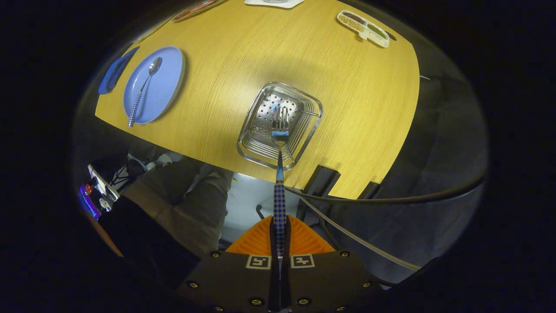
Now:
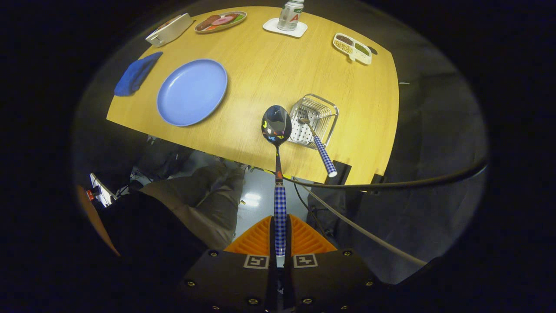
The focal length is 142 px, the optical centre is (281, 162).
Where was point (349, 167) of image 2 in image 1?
[338, 173]
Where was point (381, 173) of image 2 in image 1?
[378, 181]
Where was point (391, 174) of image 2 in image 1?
[388, 184]
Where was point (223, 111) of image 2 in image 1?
[182, 103]
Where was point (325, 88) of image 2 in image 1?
[318, 68]
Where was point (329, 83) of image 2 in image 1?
[326, 61]
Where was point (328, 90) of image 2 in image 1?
[322, 71]
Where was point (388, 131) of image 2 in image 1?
[397, 133]
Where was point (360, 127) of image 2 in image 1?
[362, 125]
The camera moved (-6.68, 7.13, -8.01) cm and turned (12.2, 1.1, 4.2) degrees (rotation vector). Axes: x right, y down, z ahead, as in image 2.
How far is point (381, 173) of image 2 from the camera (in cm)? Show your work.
In image 1: (378, 181)
Lens distortion: too large to triangulate
Depth ~ 40.7 cm
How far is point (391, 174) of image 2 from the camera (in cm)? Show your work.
In image 1: (388, 184)
Lens distortion: too large to triangulate
Depth ~ 45.5 cm
